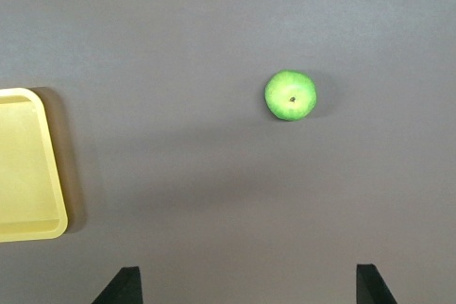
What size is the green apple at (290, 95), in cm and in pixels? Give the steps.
Physical size ≈ 7.6 cm
Edge pixels: (264, 95), (315, 95)
Size in pixels = 315 - 264 = 51 px
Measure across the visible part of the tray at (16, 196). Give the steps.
Physical size ≈ 26.6 cm
Edge pixels: (7, 88), (18, 240)
Size in pixels = √((18 - 7)² + (240 - 88)²) = 152 px
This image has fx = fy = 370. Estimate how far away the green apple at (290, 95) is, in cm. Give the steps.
Depth = focal length × physical size / size in pixels = 370 × 7.6 / 51 = 55.1 cm
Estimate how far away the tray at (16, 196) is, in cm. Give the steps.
Depth = focal length × physical size / size in pixels = 370 × 26.6 / 152 = 64.8 cm
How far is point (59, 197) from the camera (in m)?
0.616
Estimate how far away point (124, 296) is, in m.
0.132
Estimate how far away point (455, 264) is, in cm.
64.9
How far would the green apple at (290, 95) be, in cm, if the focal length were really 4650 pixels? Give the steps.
Depth = focal length × physical size / size in pixels = 4650 × 7.6 / 51 = 692.9 cm
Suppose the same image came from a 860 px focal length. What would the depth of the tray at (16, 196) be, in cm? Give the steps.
Depth = focal length × physical size / size in pixels = 860 × 26.6 / 152 = 150.5 cm
